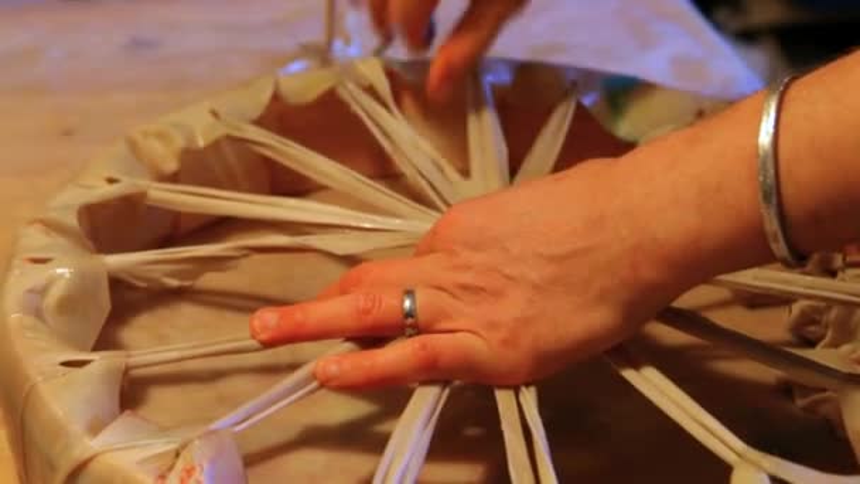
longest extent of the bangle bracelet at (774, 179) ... 0.06 metres
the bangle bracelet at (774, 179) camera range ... 0.60 metres
